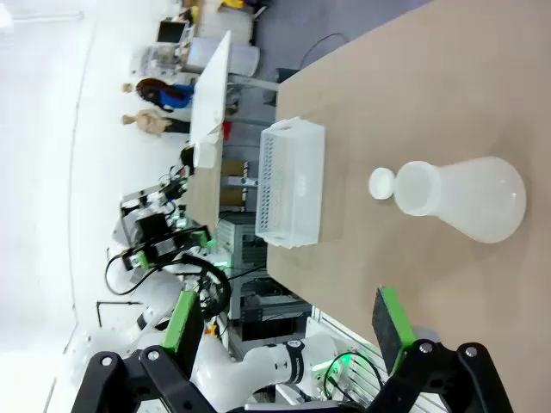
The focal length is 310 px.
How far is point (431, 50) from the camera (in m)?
0.401
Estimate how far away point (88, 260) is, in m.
4.123
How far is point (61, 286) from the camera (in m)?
3.889
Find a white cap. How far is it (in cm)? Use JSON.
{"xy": [381, 180], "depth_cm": 50.4}
